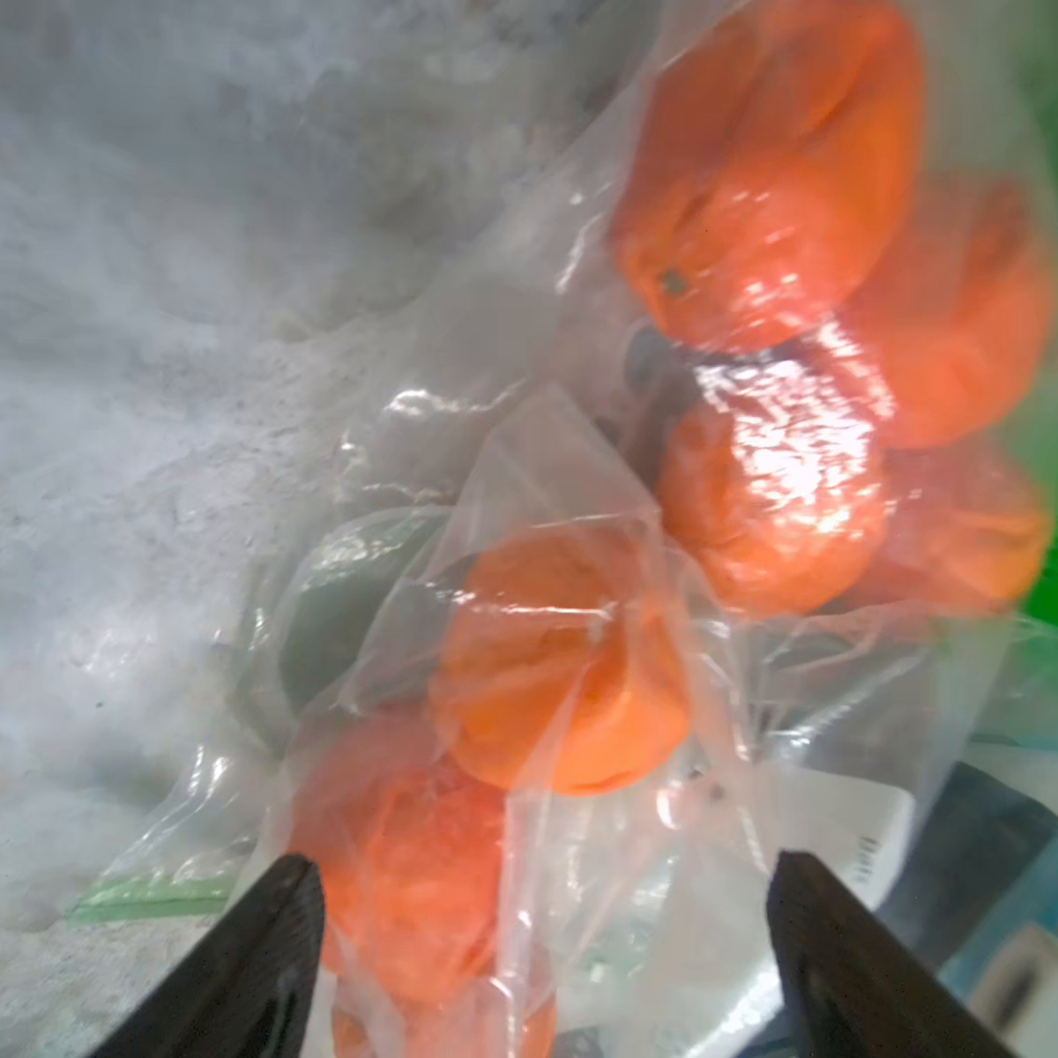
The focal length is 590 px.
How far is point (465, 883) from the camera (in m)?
0.13
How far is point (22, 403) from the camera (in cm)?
14.3
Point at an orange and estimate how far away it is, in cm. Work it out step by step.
Position in the image: (769, 189)
Endpoints: (643, 129), (907, 210)
Size in pixels = sqrt((907 - 643)^2 + (210 - 129)^2) = 276 px
Physical size: about 6.6 cm
Distance from the camera = focal length * physical size / size in pixels = 590 * 6.6 / 276 = 14.1 cm
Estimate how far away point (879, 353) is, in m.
0.15
